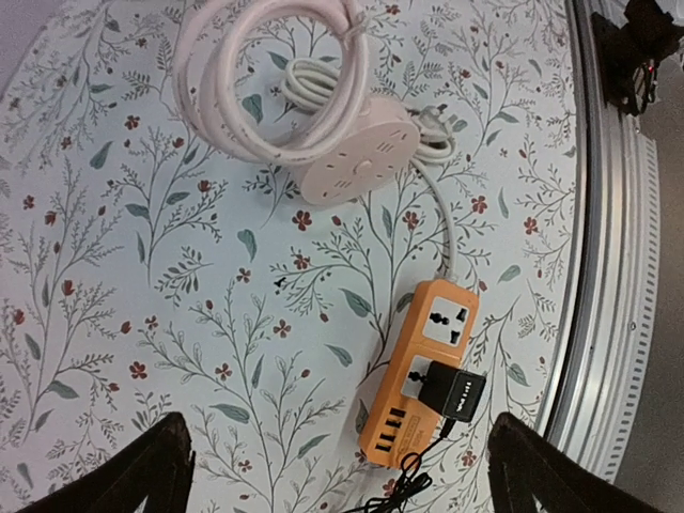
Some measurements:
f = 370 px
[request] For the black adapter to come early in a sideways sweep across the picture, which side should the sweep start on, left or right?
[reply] right
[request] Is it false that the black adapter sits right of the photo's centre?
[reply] no
